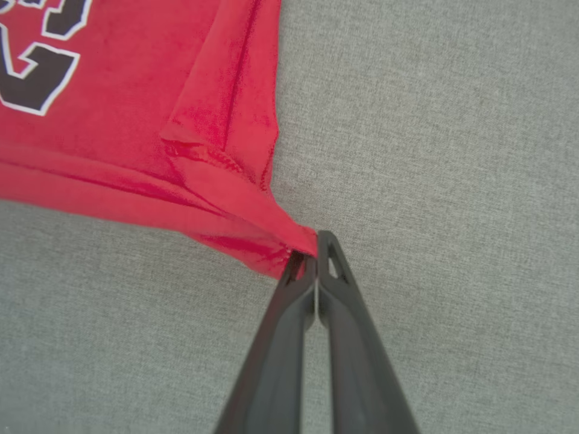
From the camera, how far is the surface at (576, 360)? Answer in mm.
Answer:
157 millimeters.
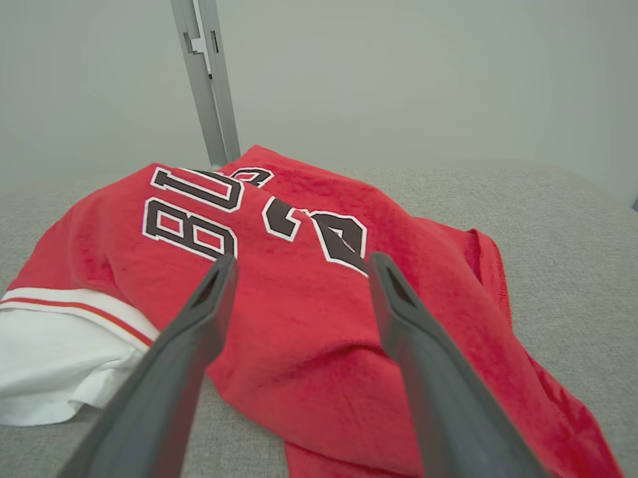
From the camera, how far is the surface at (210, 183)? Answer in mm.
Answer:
207 millimeters.
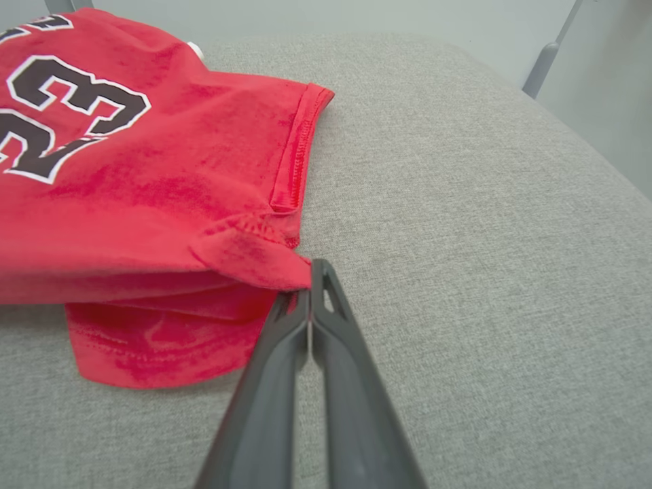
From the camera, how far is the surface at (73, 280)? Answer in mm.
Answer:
120 millimeters.
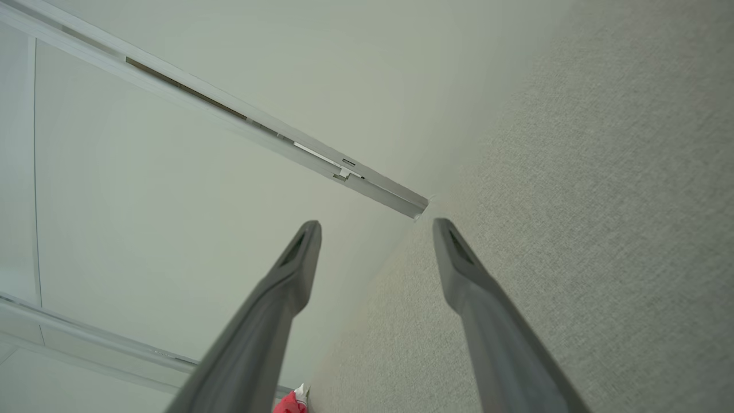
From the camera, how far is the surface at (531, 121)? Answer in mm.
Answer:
314 millimeters.
